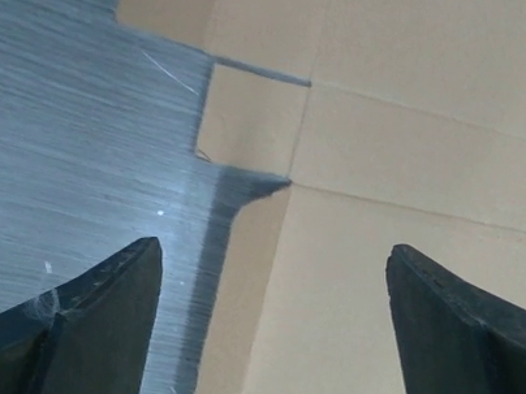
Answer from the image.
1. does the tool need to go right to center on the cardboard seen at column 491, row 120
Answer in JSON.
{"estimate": true}
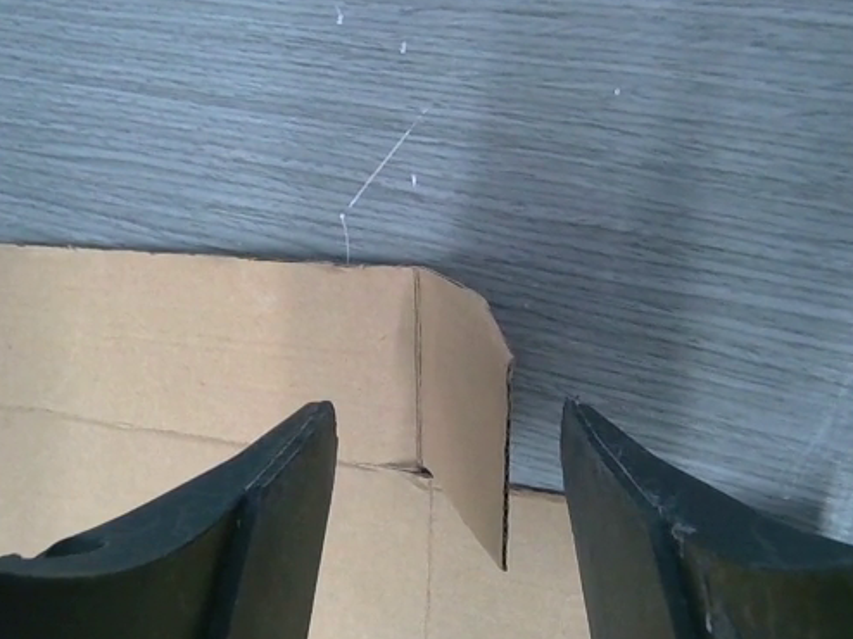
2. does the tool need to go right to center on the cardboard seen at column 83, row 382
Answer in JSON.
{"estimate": false}
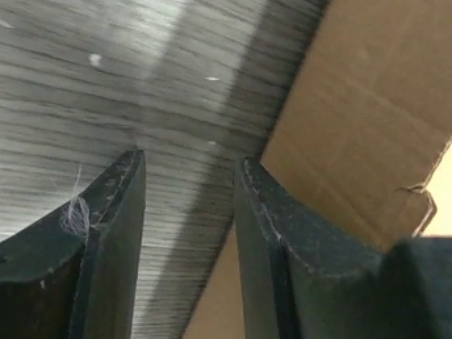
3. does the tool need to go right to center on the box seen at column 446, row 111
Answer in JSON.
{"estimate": true}
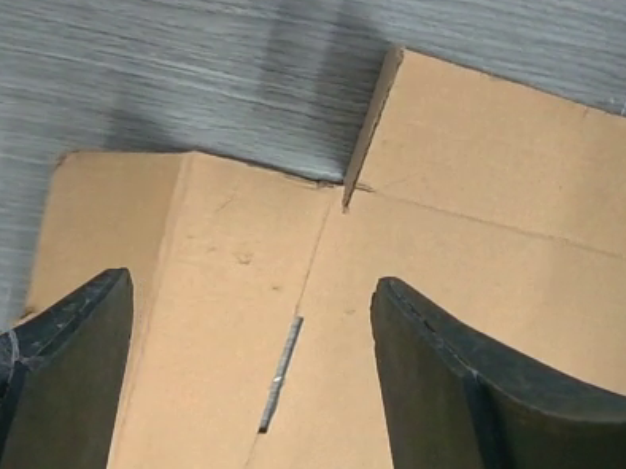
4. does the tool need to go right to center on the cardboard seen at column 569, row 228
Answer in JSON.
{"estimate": true}
